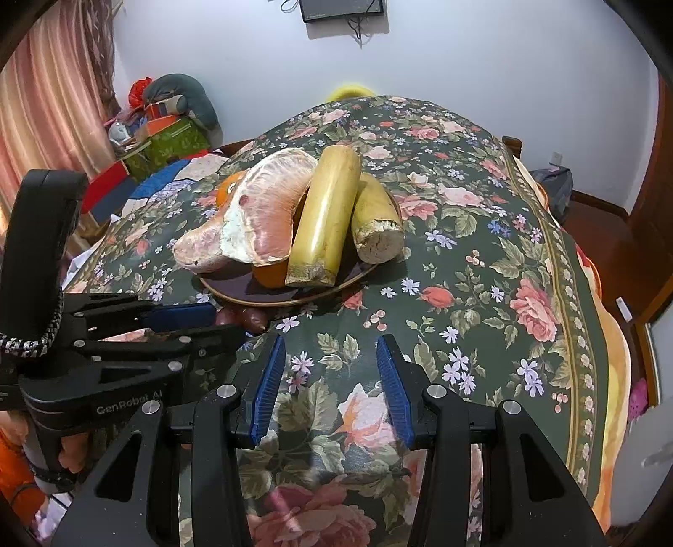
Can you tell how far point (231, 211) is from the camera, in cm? 17 centimeters
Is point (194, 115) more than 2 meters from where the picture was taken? Nope
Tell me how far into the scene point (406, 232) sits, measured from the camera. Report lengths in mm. 217 millimeters
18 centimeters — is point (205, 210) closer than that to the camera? Nope
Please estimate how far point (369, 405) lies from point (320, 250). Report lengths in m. 0.09 meters
